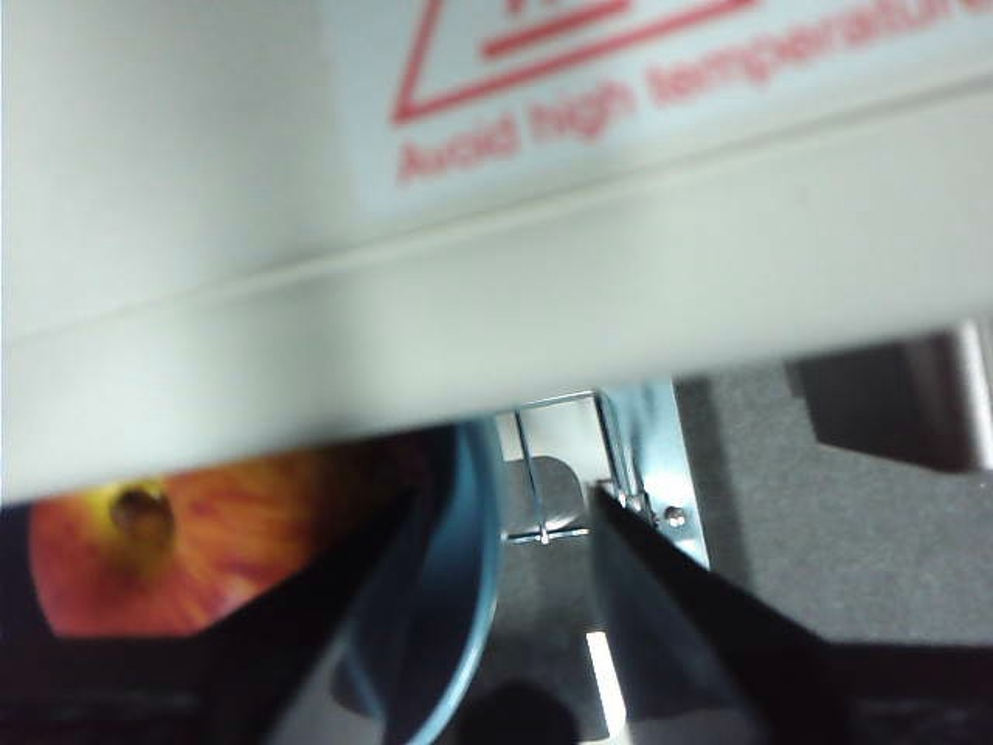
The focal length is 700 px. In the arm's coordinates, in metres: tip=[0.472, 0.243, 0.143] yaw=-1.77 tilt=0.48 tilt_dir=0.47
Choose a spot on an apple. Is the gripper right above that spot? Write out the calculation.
Apple: pixel (146, 557)
Spot straight below the gripper: (508, 505)
Error right in the image ≈ -0.057 m
Error up in the image ≈ -0.009 m
Image right, in the arm's axes = (cos(yaw), sin(yaw)) = (cos(-1.77), sin(-1.77)) = (-0.198, -0.980)
Image up, in the arm's axes = (-sin(yaw), cos(yaw)) = (0.980, -0.198)
Move = error right · image right + error up · image up = -0.057 · (-0.198, -0.980) + (-0.009) · (0.980, -0.198) = (0.002, 0.058) m
Target = tip + move = (0.472, 0.243) + (0.002, 0.058) = (0.474, 0.301) m
Length of the move = √(0.002² + 0.058²) = 0.058 m
Lined up (within 0.02 m)? 0.058 ≥ 0.02, so no
